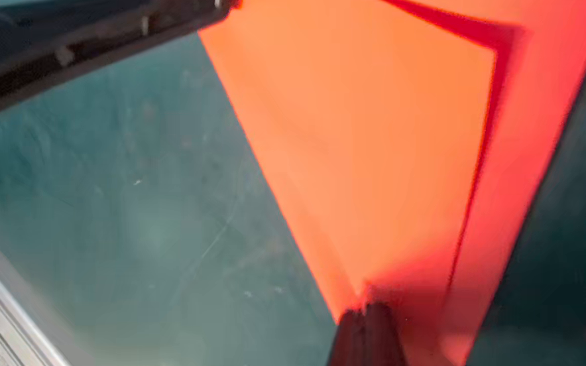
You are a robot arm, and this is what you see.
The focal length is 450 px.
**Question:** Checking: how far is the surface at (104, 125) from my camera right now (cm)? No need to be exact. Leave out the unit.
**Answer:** 15

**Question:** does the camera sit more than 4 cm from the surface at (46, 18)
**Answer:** yes

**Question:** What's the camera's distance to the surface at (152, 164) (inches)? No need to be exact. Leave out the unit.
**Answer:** 6

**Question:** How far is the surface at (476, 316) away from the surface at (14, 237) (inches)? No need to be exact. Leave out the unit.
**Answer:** 9

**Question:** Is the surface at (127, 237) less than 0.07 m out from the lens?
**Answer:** no

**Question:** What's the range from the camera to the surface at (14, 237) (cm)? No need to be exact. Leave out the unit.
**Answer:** 24

